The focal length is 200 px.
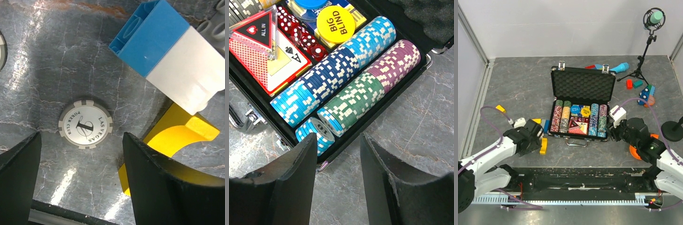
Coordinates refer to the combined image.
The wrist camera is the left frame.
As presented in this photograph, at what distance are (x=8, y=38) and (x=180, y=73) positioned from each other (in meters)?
0.101

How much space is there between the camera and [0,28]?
113 millimetres

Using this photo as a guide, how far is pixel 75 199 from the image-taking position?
0.182 metres

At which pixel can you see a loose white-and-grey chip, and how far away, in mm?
(85,124), 148 mm

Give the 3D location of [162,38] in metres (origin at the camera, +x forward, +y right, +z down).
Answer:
(0.101, 0.023, -0.035)

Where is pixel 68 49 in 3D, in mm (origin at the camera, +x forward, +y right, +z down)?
(125, -28, -40)

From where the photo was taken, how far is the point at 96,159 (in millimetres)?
166

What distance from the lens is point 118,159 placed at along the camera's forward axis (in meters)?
0.169

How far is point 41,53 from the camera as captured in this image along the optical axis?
0.404 feet

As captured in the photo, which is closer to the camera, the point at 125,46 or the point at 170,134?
the point at 125,46

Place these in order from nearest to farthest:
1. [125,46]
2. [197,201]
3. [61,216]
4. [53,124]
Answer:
[197,201] < [125,46] < [53,124] < [61,216]

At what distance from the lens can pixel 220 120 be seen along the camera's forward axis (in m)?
0.167

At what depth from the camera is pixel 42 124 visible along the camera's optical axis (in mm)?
144

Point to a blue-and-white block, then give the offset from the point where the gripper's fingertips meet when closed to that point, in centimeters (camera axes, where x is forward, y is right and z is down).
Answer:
(173, 51), offset (-4.3, 5.2, -4.9)

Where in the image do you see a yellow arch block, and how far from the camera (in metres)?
(177, 136), 0.149 metres

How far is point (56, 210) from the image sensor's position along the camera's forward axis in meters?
0.205

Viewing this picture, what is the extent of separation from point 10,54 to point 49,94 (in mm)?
35

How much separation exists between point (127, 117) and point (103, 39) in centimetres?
5.8
